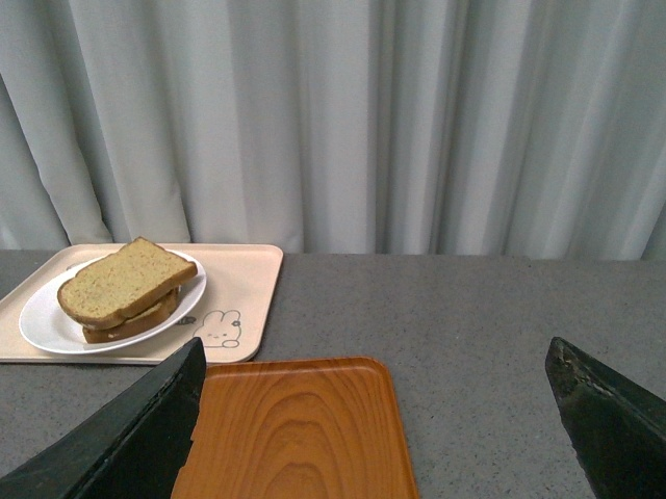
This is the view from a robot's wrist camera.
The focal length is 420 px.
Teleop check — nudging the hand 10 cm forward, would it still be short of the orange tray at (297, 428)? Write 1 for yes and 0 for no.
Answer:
1
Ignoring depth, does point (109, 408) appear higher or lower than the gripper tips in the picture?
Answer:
lower
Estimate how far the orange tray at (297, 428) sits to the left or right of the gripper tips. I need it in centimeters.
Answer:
left by 4.4
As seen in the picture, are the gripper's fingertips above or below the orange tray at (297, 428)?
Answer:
above
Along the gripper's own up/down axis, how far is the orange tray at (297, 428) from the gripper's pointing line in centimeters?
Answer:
down by 28.1
